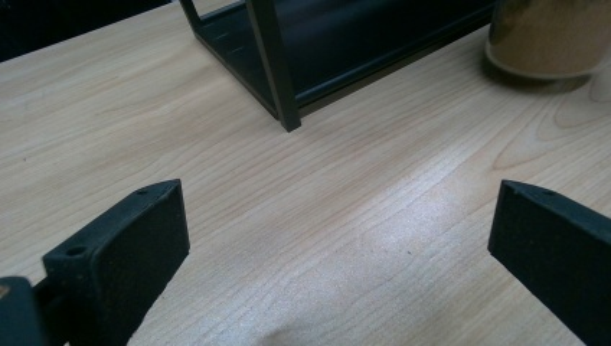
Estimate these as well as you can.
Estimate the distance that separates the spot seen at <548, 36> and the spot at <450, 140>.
about 2.2 in
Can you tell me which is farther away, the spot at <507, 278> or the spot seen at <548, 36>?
the spot seen at <548, 36>
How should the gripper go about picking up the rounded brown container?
Close the fingers gently around its sides and keep it upright, in case it is breakable or has something inside.
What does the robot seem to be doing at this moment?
It seems to be moving over a wooden surface with its gripper open, though the exact task isn't clear from this photo.
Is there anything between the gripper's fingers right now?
No, the fingers are open and not holding anything, with only the bare wooden surface visible between them.
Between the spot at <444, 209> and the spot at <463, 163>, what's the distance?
about 1.0 in
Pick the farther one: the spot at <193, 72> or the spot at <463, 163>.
the spot at <193, 72>
